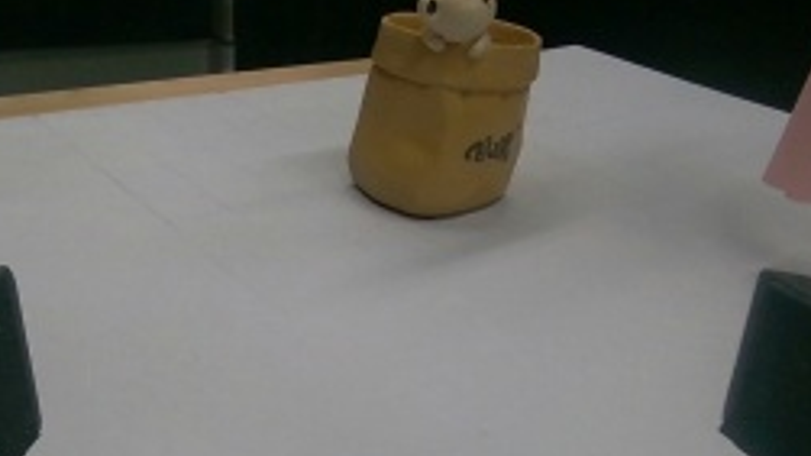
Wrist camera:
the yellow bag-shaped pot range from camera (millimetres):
308
